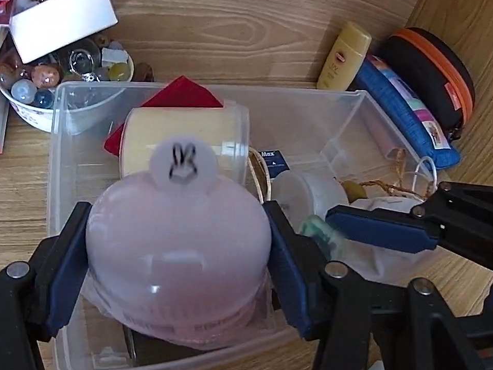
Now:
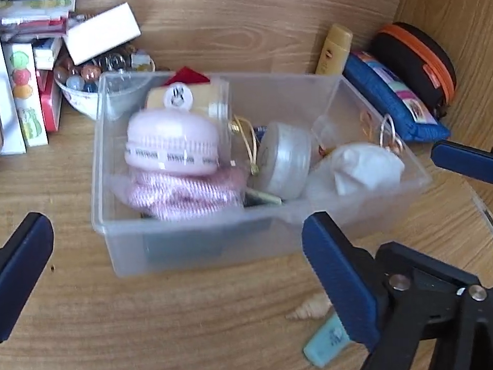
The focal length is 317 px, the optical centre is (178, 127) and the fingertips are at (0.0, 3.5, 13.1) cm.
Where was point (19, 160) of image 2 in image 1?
out of view
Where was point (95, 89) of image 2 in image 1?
[50, 102]
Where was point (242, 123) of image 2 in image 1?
[253, 157]
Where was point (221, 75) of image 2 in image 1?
[226, 88]
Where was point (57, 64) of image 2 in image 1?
out of view
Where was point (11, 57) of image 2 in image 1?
out of view
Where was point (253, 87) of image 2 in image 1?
[264, 104]
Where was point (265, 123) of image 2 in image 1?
[271, 145]
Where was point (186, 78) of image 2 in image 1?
[182, 96]
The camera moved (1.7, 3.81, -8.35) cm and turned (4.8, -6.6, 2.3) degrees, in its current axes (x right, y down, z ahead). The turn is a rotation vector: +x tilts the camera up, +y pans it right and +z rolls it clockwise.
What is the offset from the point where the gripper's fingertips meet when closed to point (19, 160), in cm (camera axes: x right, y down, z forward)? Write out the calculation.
Match in image 1: out of view, so can't triangulate
Depth: about 28.0 cm
Right of the camera: about -15.5 cm
Down from the camera: about 3.2 cm
From the fingertips = (right, down, depth) - fingertips = (-15.5, 3.2, 28.0) - (0.0, 3.5, 13.1) = (-15.5, -0.3, 14.9) cm
Is that point where the fingertips would close? no
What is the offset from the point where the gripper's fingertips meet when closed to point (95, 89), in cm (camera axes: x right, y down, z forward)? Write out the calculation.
Match in image 1: (50, 102)
Lens distortion: small
With the camera's turn undone = (50, 102) rotated by (-4.8, 6.6, -2.3) degrees = (91, 133)
Parallax in y = 133 - 89 = 44 px
Pixels from centre = 133 - 127 = 6 px
Depth = (focal length * move down - pixels from centre * move ahead) / parallax = (317 * 3.81 - 6 * (-8.35)) / 44 = (1207.77 - (-50.1)) / 44 = 1257.87 / 44 = 28.6 cm
Right of the camera: about -7.7 cm
Down from the camera: about -3.6 cm
From the fingertips = (right, down, depth) - fingertips = (-7.7, -3.6, 28.6) - (0.0, 3.5, 13.1) = (-7.7, -7.1, 15.5) cm
Is that point where the fingertips would close? no
